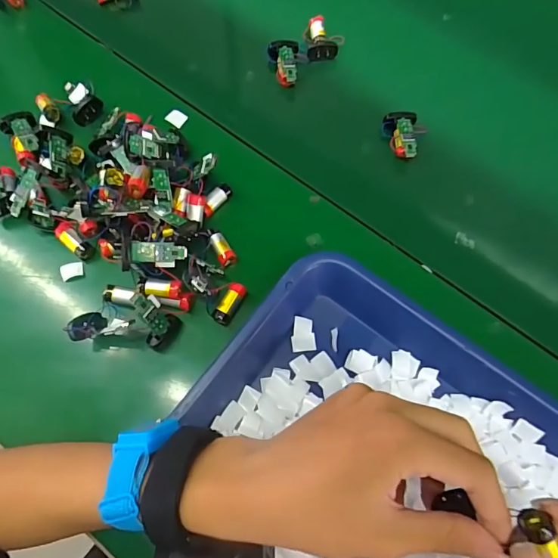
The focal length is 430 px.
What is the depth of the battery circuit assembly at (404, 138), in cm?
43.3
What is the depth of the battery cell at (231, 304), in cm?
37.7
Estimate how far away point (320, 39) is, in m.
0.461
